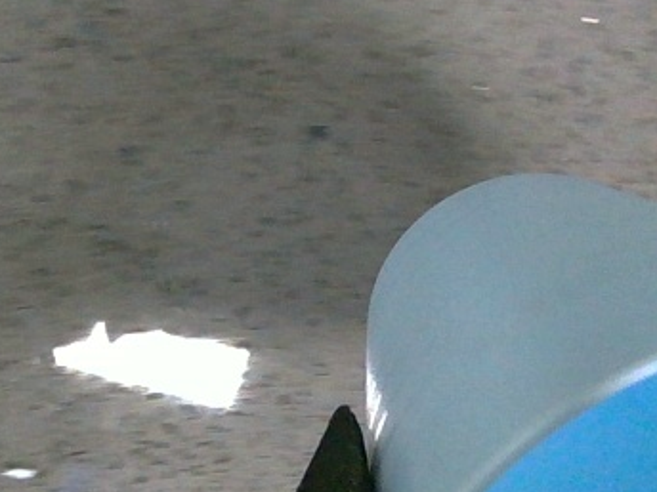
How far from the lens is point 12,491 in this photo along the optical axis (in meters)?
0.160

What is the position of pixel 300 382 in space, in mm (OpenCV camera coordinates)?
(-7, 33, 184)

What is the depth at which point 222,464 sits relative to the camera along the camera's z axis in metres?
0.179

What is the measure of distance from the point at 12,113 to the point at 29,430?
0.219ft

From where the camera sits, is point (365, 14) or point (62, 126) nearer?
point (62, 126)

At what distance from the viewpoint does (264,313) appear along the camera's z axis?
6.98 inches

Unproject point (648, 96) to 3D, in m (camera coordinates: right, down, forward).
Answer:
(0.086, -0.040, 0.213)

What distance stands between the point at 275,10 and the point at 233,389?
0.282 feet

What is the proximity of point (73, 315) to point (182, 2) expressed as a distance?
0.069 meters

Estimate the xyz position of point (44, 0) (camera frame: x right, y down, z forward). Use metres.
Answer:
(-0.055, -0.048, 0.149)

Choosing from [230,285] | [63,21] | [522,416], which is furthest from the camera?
[230,285]

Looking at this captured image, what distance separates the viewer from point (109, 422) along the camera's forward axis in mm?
167

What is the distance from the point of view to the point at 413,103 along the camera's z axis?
0.185m

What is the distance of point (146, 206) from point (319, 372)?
59 millimetres

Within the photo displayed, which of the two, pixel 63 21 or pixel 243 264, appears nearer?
pixel 63 21

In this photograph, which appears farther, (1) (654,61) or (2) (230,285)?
(1) (654,61)

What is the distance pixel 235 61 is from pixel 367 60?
31 mm

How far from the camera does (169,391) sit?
171mm

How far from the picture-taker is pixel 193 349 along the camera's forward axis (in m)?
0.172

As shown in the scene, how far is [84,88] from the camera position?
0.506 feet

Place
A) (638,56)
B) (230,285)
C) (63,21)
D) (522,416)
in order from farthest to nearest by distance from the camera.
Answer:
(638,56) → (230,285) → (63,21) → (522,416)

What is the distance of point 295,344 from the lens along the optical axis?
0.596 ft

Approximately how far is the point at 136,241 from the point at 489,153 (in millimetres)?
90
